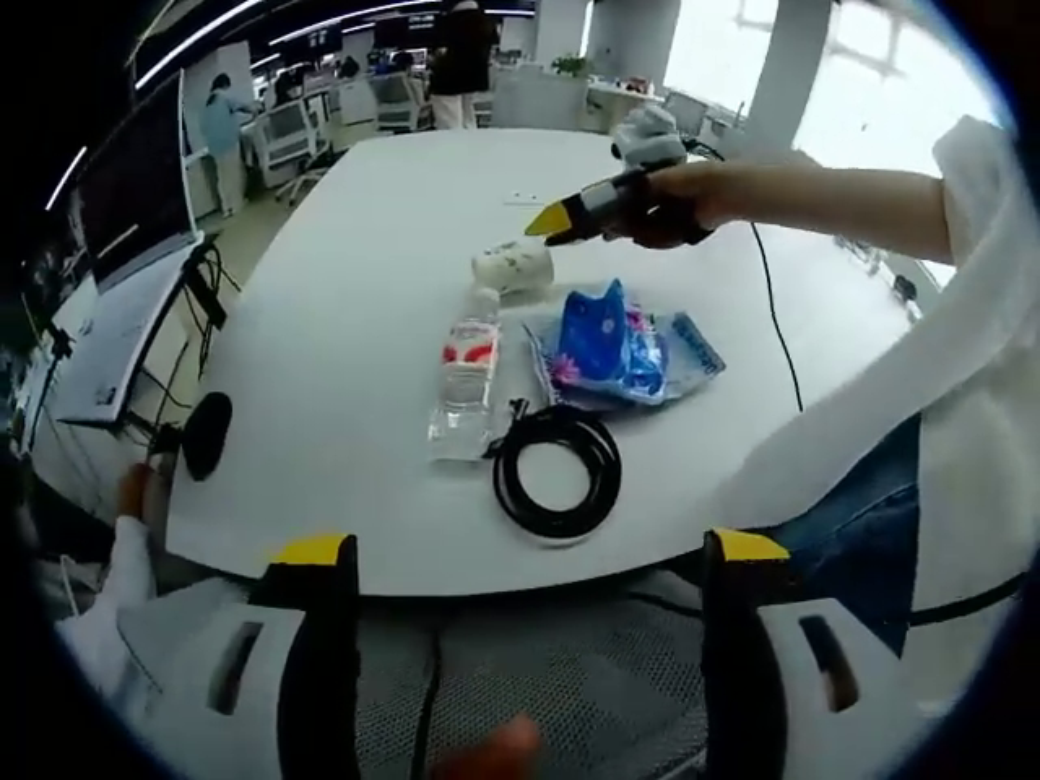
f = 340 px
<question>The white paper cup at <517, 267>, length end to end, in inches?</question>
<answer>Roughly 3.5 in.</answer>
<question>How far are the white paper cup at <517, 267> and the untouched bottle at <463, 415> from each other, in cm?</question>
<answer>Best guess: 18.4 cm.</answer>
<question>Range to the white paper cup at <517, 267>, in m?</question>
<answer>0.366 m from the camera.</answer>
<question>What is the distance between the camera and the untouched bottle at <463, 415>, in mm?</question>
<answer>The untouched bottle at <463, 415> sits about 277 mm away.</answer>
